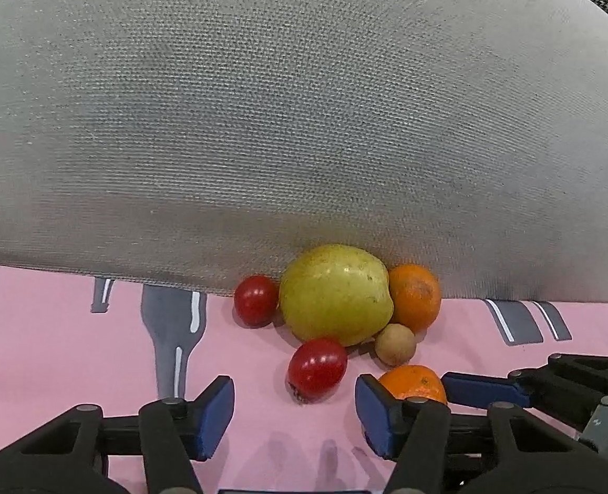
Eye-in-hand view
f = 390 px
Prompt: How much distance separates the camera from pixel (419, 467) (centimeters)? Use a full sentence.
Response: In camera coordinates, pixel (419, 467) has a depth of 6.6 cm.

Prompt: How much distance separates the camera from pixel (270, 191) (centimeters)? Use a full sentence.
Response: In camera coordinates, pixel (270, 191) has a depth of 22.9 cm.

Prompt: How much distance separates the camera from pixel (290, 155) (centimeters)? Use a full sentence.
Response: In camera coordinates, pixel (290, 155) has a depth of 22.1 cm.

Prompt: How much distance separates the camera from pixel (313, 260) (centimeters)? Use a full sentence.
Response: In camera coordinates, pixel (313, 260) has a depth of 22.6 cm.

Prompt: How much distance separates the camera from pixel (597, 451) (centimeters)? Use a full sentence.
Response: In camera coordinates, pixel (597, 451) has a depth of 9.6 cm.

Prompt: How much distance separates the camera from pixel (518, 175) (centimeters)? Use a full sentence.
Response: In camera coordinates, pixel (518, 175) has a depth of 24.6 cm.

